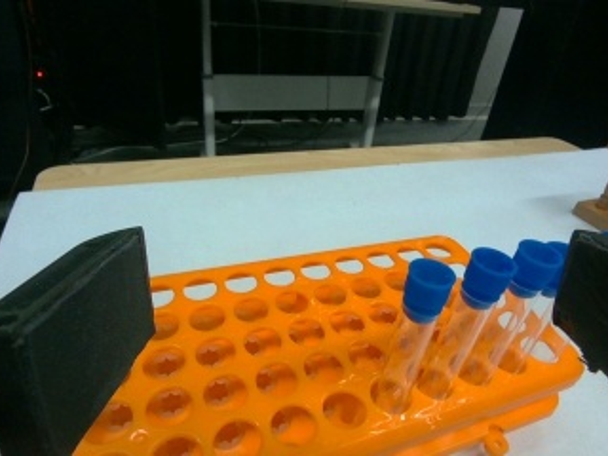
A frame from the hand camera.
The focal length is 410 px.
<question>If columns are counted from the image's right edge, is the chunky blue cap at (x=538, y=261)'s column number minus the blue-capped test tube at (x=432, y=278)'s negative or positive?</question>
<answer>Negative</answer>
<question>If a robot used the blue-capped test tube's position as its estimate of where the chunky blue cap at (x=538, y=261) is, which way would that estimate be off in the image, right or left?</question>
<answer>Left</answer>
